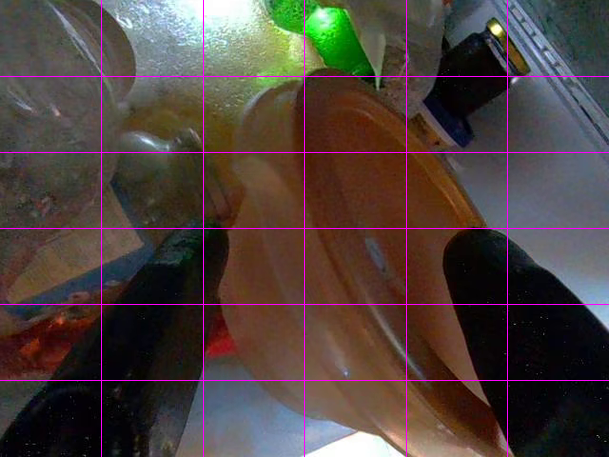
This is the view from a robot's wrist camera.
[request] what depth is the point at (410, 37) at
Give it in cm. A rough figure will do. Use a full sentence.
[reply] The point at (410, 37) has a depth from the camera of 25 cm.
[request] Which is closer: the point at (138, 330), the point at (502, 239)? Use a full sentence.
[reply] Comparing the point at (138, 330) and the point at (502, 239), the smaller distance from the camera belongs to the point at (138, 330).
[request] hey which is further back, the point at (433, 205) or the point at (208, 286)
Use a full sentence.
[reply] Out of the point at (433, 205) and the point at (208, 286), the one further from the camera is the point at (433, 205).
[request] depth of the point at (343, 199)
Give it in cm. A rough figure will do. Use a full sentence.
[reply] Along the camera's viewing axis, the point at (343, 199) is 9 cm out.
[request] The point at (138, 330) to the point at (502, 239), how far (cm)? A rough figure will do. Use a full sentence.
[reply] The straight-line distance between the point at (138, 330) and the point at (502, 239) is 8 cm.
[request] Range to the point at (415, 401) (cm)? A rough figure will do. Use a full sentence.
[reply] The point at (415, 401) lies at roughly 8 cm from the camera.
